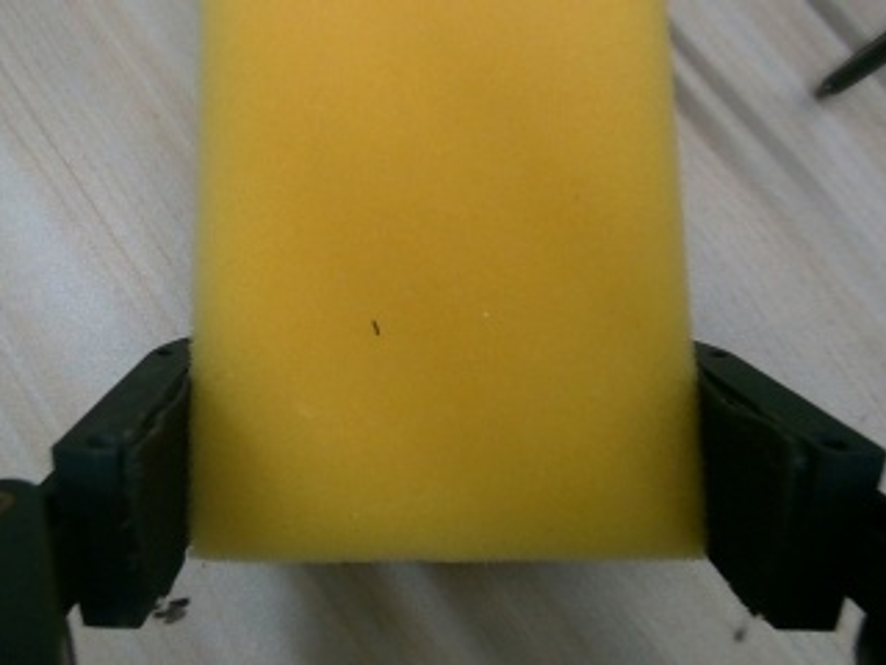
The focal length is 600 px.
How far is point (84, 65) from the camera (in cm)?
12.5
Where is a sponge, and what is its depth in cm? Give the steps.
Pixel: (444, 378)
Opposite edges: (195, 279), (682, 279)
Span in pixels = 682 - 195 = 487 px
Actual span ~ 6.7 cm
Distance = focal length * actual span / span in pixels = 600 * 6.7 / 487 = 8.3 cm
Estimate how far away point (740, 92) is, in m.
0.121
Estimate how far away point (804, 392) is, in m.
0.114
